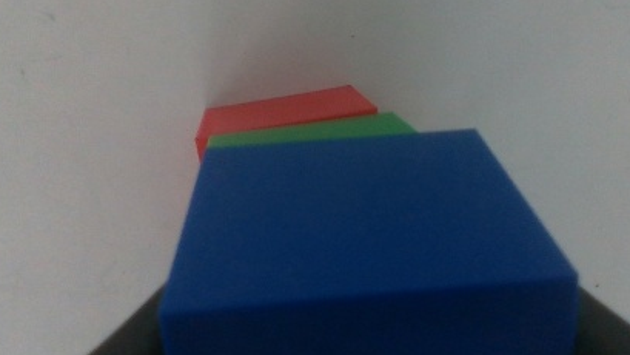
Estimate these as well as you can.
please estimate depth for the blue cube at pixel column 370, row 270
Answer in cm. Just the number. 9.2
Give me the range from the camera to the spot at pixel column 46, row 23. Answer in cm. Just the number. 21.9
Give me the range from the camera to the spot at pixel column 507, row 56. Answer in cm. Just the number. 24.2
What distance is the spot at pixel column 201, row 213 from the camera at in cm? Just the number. 11.4
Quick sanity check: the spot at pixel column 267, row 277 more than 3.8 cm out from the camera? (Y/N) Y
